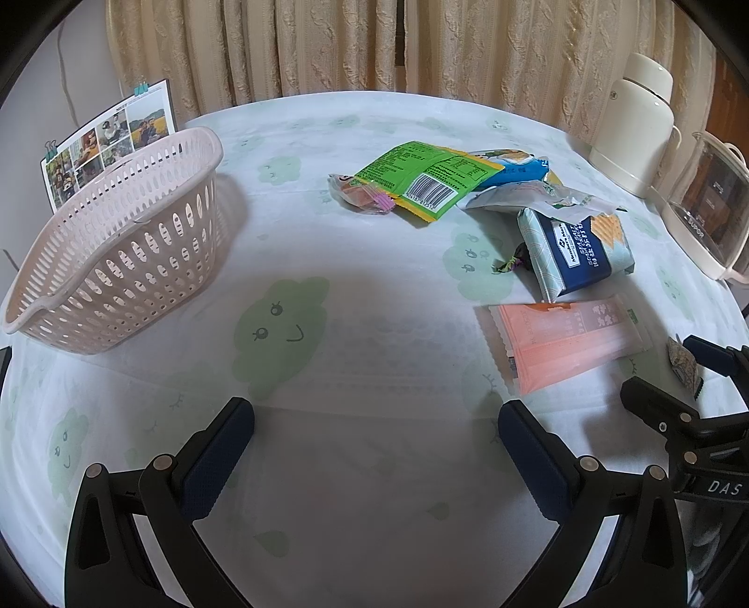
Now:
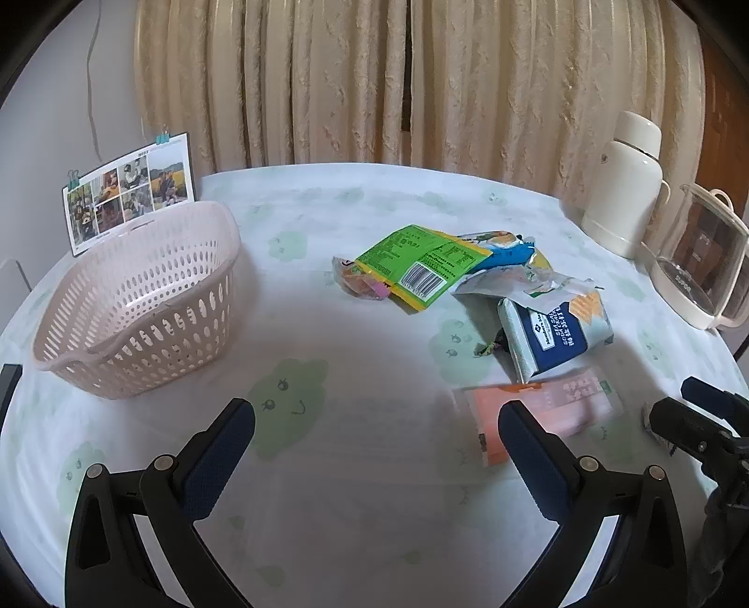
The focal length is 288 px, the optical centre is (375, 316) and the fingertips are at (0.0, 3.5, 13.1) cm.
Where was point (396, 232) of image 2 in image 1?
[398, 147]
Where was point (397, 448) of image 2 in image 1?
[414, 375]
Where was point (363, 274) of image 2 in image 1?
[364, 185]
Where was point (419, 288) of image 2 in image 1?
[427, 199]
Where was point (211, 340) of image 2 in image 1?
[192, 265]
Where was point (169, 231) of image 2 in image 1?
[148, 166]
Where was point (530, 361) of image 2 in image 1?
[556, 278]
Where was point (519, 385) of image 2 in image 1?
[546, 304]
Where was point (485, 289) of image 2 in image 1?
[500, 202]
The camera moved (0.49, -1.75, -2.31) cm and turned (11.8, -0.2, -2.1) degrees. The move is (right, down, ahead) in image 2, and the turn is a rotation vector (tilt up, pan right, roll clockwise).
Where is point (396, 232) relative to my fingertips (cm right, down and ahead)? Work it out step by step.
In image 1: (398, 147)
Lens distortion: too large to triangulate
Depth by eye ≈ 26.3 cm
Right of the camera ≈ 2.0 cm
Down from the camera ≈ -7.9 cm
From the fingertips = (right, down, depth) - fingertips = (2.0, -7.9, 26.3) - (0.0, 3.5, 13.1) = (2.0, -11.4, 13.2) cm
Is that point where the fingertips would close? no
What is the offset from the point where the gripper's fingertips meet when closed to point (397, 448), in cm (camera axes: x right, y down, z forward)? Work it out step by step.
In image 1: (414, 375)
Lens distortion: small
With the camera's turn undone = (414, 375) rotated by (-11.8, 0.2, 2.1) degrees = (414, 442)
Parallax in x = 414 - 397 = 17 px
Pixels from centre = 414 - 375 = 39 px
Depth = (focal length * move right - pixels from centre * move ahead) / parallax = (288 * 0.49 - 39 * (-2.31)) / 17 = (141.12 - (-90.09)) / 17 = 231.21 / 17 = 13.6 cm
Right of the camera ≈ 1.1 cm
Down from the camera ≈ 6.8 cm
From the fingertips = (right, down, depth) - fingertips = (1.1, 6.8, 13.6) - (0.0, 3.5, 13.1) = (1.1, 3.3, 0.5) cm
Is that point where the fingertips would close? no
